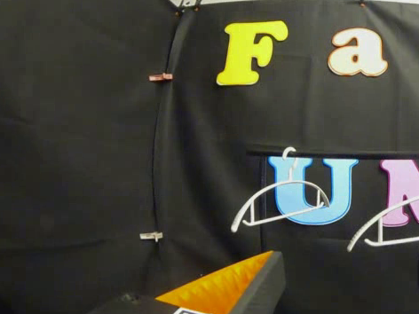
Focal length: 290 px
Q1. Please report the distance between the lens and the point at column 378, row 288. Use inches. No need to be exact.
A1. approx. 32 in

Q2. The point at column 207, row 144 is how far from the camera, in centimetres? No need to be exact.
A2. approx. 111 cm

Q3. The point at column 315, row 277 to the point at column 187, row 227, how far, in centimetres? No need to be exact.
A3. approx. 54 cm

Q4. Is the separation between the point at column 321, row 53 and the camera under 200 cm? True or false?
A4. true

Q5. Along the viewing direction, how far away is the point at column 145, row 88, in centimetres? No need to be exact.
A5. approx. 114 cm

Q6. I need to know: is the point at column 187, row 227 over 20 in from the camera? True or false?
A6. true

